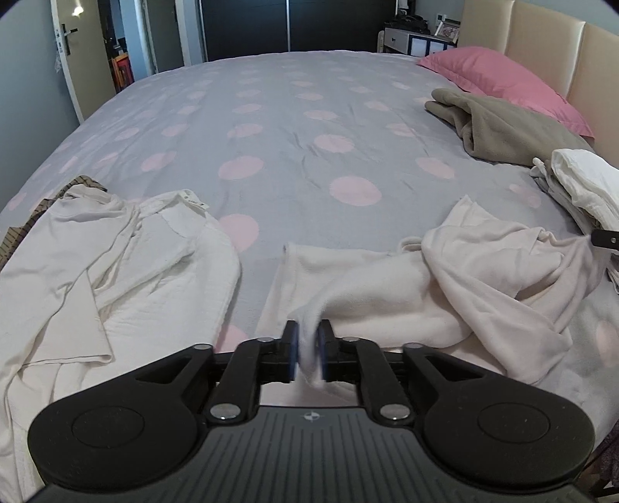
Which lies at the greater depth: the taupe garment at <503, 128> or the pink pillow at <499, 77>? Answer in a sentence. Of the taupe garment at <503, 128> and the pink pillow at <499, 77>, the one sitting further away is the pink pillow.
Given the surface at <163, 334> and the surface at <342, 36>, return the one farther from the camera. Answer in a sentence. Measured from the camera, the farther of the surface at <163, 334> and the surface at <342, 36> is the surface at <342, 36>.
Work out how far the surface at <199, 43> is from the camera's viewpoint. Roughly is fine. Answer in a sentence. Looking through the camera, the surface at <199, 43> is about 174 cm away.
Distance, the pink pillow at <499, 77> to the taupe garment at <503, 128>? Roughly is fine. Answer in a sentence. Measured in 3D, the distance from the pink pillow at <499, 77> to the taupe garment at <503, 128> is 54 cm.
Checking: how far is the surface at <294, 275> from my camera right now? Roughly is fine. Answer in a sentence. From where the picture was taken, the surface at <294, 275> is about 28 cm away.
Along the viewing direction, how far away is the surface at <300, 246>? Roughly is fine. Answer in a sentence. Measured from the camera, the surface at <300, 246> is 30 cm away.
